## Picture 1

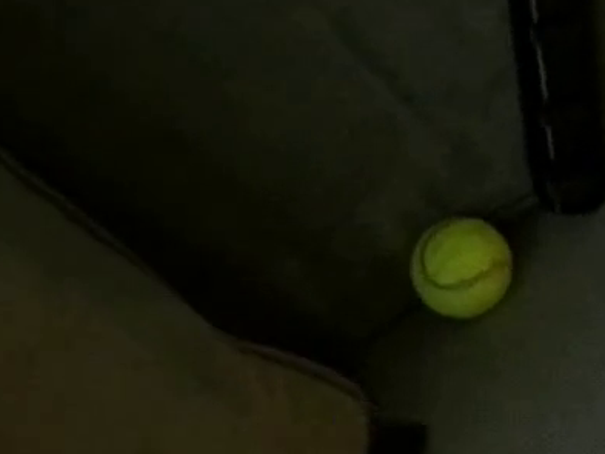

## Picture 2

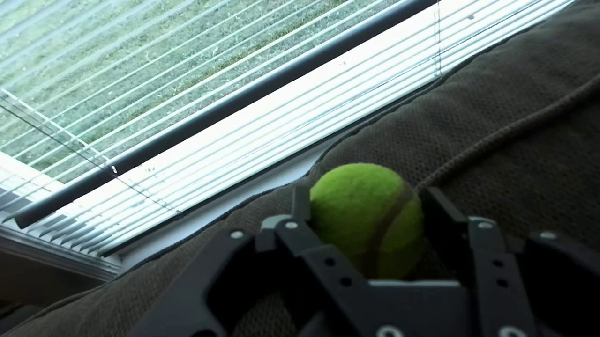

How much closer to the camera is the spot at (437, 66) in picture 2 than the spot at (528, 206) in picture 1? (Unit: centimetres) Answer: 14.5 centimeters
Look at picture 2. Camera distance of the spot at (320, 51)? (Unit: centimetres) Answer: 46.7 centimeters
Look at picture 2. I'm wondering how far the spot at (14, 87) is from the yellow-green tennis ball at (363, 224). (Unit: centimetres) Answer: 43.5 centimeters
